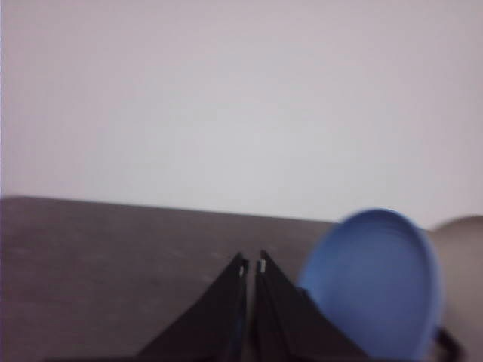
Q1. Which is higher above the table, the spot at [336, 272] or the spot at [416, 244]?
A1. spot at [416, 244]

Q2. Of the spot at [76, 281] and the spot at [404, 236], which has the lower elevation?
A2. spot at [76, 281]

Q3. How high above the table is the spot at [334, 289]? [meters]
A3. 0.070

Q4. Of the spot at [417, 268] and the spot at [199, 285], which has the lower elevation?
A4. spot at [199, 285]

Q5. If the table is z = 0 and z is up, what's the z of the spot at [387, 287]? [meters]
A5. 0.117

